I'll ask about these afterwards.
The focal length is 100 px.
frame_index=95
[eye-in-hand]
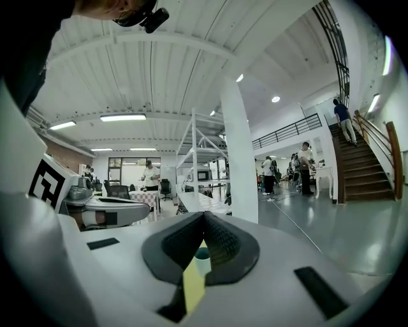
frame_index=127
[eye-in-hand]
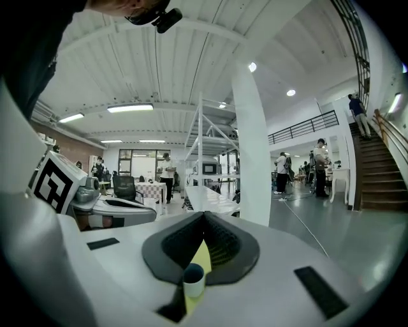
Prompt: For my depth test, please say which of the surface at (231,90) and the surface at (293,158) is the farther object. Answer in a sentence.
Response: Of the surface at (231,90) and the surface at (293,158), the more distant from the viewpoint is the surface at (293,158).

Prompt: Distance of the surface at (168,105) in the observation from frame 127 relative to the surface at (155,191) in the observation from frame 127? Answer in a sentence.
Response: A string stretched from the surface at (155,191) in the observation from frame 127 to the surface at (168,105) in the observation from frame 127 would measure 2.2 m.

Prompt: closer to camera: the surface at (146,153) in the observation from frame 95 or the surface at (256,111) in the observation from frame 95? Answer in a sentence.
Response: Of the surface at (146,153) in the observation from frame 95 and the surface at (256,111) in the observation from frame 95, the shallower in depth is the surface at (146,153) in the observation from frame 95.

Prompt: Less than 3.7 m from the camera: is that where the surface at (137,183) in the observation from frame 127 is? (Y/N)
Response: Y

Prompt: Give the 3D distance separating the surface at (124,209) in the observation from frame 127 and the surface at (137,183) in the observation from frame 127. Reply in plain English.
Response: Straight-line distance, the surface at (124,209) in the observation from frame 127 to the surface at (137,183) in the observation from frame 127: 2.6 m.

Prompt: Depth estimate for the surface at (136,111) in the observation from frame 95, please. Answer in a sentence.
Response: The surface at (136,111) in the observation from frame 95 has a depth from the camera of 2.1 m.

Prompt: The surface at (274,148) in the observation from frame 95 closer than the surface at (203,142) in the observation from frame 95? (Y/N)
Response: N

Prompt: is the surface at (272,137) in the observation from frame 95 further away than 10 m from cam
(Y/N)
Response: N

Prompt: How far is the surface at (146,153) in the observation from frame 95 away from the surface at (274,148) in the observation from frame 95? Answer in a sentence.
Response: In the real scene, the surface at (146,153) in the observation from frame 95 and the surface at (274,148) in the observation from frame 95 are separated by 7.6 m, point to point.

